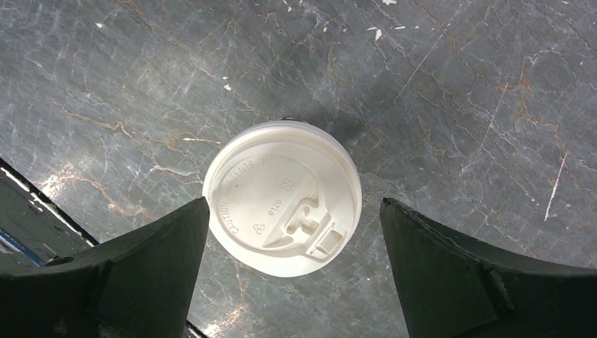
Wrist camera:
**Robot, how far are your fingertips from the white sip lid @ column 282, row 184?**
0.015 m

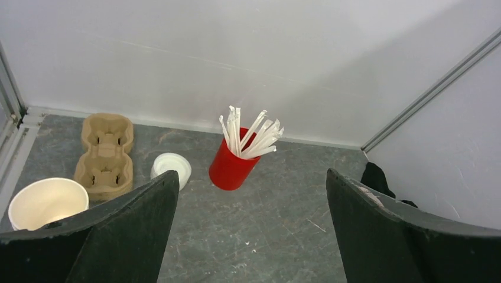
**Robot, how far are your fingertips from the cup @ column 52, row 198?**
0.429 m

